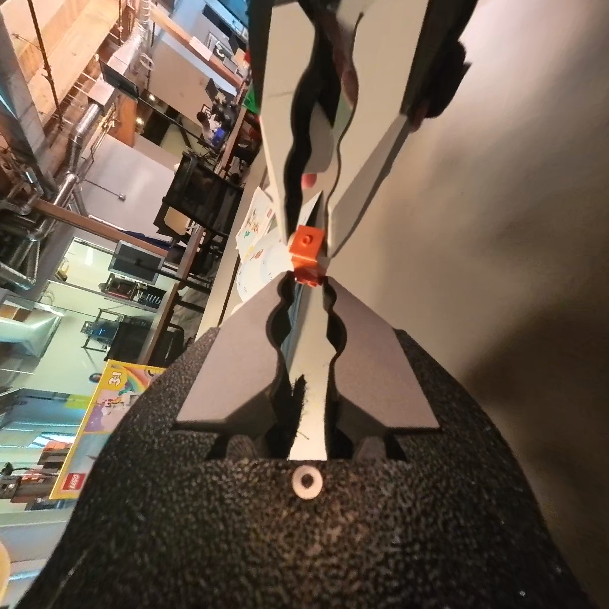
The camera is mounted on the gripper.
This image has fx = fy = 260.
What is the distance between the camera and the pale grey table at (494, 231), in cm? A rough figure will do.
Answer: 13 centimeters
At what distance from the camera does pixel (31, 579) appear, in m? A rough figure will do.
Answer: 3.12 meters
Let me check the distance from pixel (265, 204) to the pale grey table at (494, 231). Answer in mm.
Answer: 420 millimeters
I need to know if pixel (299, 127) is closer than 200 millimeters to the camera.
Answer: Yes
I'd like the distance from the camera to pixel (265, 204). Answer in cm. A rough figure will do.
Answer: 48 centimeters
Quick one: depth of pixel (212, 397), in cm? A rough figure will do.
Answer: 7 centimeters
